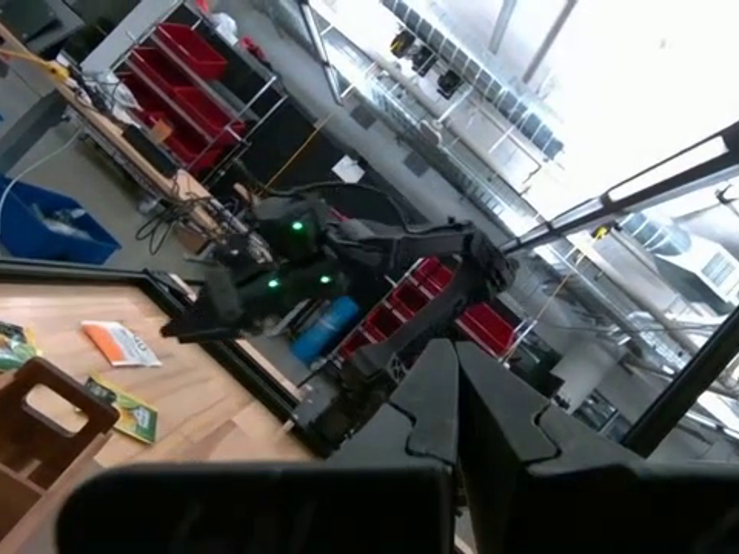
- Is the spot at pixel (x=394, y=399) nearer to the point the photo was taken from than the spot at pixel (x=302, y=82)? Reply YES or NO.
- YES
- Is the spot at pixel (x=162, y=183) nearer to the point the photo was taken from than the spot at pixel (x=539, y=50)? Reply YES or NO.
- YES
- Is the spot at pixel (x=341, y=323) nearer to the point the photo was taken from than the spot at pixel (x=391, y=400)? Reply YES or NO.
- NO
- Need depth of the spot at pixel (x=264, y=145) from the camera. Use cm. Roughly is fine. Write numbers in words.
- four hundred thirty-four centimetres
